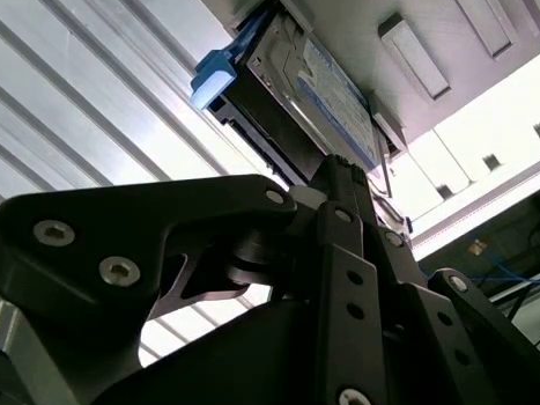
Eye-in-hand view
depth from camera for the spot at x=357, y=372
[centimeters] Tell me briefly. Relative to the camera, the spot at x=357, y=372 sits at a depth of 7 centimetres.
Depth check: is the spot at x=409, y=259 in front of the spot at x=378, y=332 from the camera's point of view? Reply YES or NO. NO
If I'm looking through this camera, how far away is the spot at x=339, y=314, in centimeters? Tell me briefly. Looking through the camera, the spot at x=339, y=314 is about 8 centimetres away.
